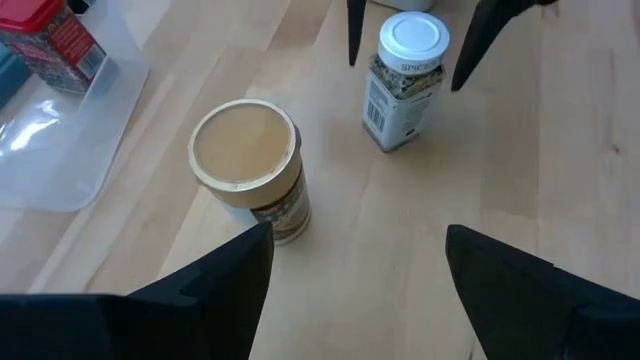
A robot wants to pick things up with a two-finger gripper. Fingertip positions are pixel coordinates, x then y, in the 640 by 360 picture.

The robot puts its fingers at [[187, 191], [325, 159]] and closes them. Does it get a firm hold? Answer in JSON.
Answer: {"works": true}

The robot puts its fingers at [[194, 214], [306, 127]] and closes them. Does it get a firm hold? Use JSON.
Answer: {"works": true}

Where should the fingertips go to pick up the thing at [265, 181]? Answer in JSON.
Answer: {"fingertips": [[193, 199], [315, 141]]}

